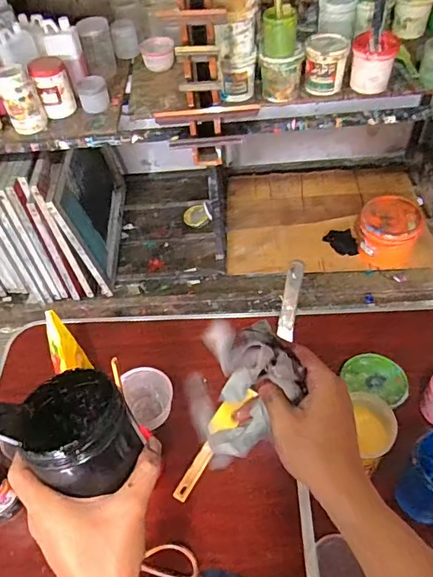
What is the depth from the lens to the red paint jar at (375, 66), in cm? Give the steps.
Edge pixels: (370, 30), (370, 95)
Physical size parallel to the image plane ≈ 18.9 cm
Apparent size = 95 − 30 = 65 px
Focal length ≈ 470 px
Distance from the camera = focal length × physical size ÷ apparent size = 470 × 18.9 ÷ 65 = 136.7 cm
